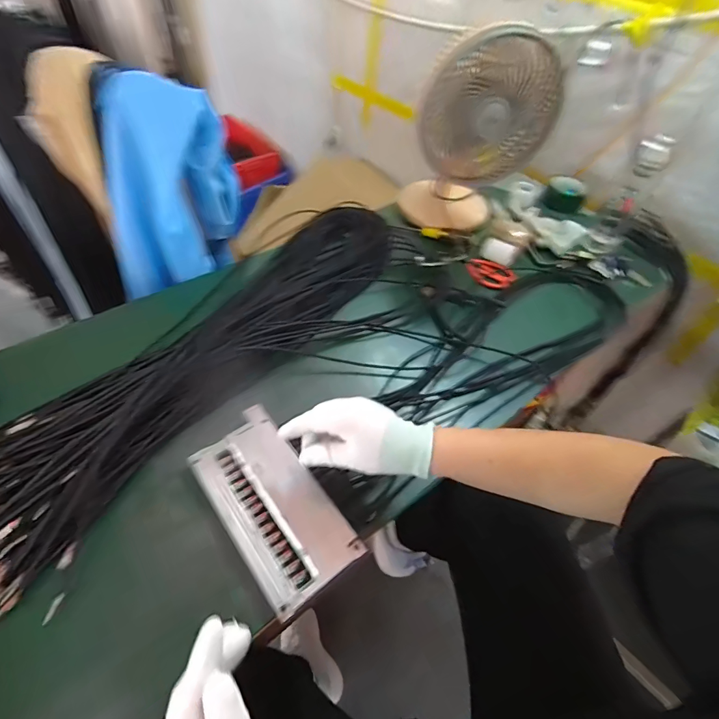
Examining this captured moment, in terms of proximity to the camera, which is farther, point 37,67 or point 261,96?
point 261,96

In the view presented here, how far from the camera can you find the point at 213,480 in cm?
43.8

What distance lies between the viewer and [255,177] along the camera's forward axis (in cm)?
206.8

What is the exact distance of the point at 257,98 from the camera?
6.012 ft

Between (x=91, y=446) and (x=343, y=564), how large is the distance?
29.4cm

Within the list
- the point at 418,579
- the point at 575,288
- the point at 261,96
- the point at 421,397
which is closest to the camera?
the point at 421,397

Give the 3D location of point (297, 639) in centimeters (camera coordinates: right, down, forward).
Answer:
(-14.4, 64.9, 92.2)

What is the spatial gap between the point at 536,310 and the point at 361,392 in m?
0.43

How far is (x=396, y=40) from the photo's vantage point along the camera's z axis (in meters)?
1.34

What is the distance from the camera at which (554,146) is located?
1162 millimetres

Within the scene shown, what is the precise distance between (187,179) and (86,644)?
23.68 inches

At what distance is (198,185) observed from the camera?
64.1cm

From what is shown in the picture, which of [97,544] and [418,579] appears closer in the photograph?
[97,544]

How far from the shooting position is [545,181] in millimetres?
944

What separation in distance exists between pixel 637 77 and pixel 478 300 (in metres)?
0.66

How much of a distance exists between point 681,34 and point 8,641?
4.262 ft

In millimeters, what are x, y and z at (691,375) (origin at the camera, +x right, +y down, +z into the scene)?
(859, 42, 1041)

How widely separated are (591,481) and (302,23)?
6.176 feet

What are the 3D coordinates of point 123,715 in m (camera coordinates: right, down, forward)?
(-0.199, 0.301, 0.334)

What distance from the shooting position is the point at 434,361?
0.59 m

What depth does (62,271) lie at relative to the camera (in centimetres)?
92.0

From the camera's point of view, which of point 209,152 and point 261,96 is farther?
point 261,96

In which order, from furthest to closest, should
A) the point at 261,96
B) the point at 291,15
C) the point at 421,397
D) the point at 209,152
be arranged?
1. the point at 261,96
2. the point at 291,15
3. the point at 209,152
4. the point at 421,397
